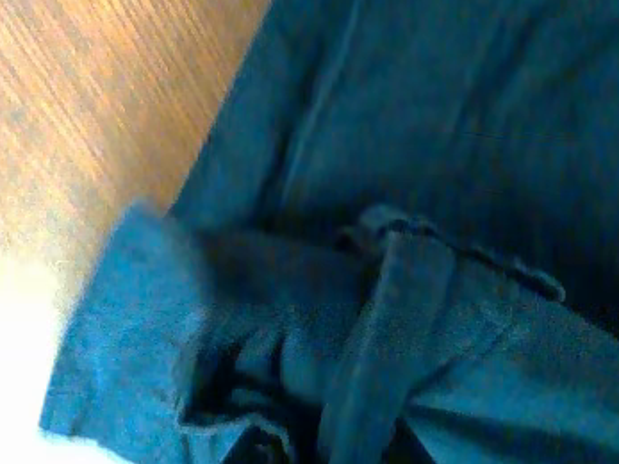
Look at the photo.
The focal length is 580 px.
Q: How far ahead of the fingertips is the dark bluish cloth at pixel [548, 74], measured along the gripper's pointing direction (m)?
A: Roughly 0.113 m.
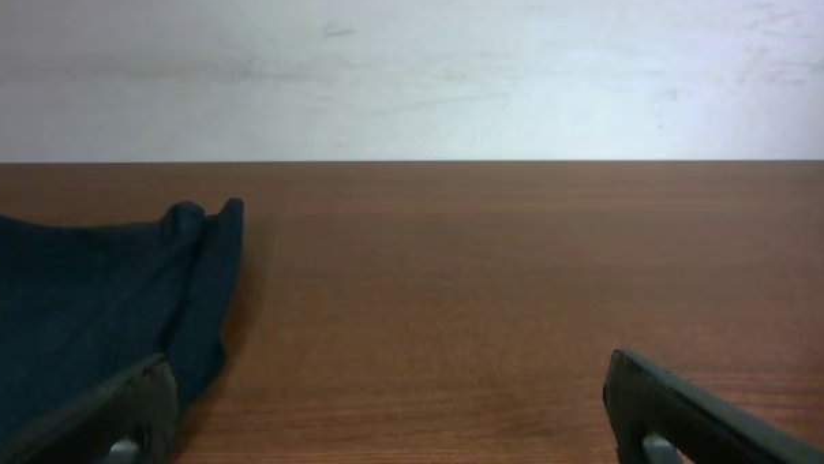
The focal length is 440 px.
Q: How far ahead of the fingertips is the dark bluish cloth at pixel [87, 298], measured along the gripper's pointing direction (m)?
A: Roughly 0.187 m.
